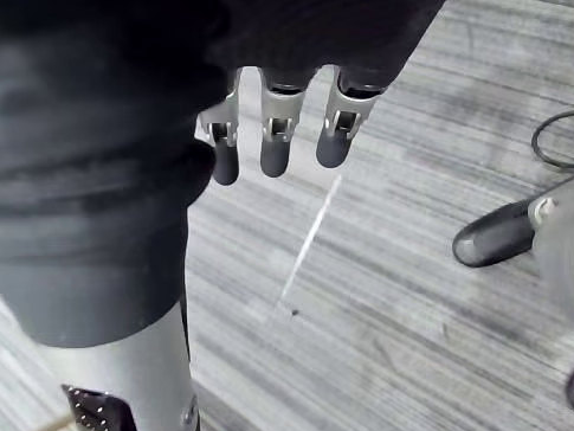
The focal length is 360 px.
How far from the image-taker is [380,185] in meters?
0.58

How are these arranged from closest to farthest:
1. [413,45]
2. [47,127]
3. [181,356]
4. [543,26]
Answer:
[47,127]
[181,356]
[413,45]
[543,26]

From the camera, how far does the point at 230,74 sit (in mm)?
66

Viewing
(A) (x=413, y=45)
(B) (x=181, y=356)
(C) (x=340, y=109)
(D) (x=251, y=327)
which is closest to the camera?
(B) (x=181, y=356)

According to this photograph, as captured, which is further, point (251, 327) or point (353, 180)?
point (251, 327)

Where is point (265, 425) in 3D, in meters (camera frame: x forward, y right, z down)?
(0.661, -0.041, 0.384)

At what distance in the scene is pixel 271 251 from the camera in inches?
25.48

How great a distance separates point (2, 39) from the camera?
0.112ft

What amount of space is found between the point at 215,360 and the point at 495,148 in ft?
1.95

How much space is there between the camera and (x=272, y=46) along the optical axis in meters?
0.07

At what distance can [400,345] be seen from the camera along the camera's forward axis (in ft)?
1.89

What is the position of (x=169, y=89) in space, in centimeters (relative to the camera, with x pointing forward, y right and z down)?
(4.7, -1.6, -1.7)

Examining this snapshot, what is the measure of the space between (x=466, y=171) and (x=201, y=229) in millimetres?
465

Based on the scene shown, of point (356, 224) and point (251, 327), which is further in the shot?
point (251, 327)

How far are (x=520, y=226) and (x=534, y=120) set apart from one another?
6.20 inches

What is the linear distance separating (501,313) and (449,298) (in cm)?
6.7

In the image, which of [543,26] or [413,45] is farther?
[543,26]

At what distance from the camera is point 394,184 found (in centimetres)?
57.2

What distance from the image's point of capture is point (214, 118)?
0.14 metres

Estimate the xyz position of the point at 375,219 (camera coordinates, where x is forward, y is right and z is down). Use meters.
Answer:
(0.583, 0.139, 0.007)

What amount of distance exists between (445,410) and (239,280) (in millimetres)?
383

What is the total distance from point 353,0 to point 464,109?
541mm

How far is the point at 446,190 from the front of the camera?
0.55 meters
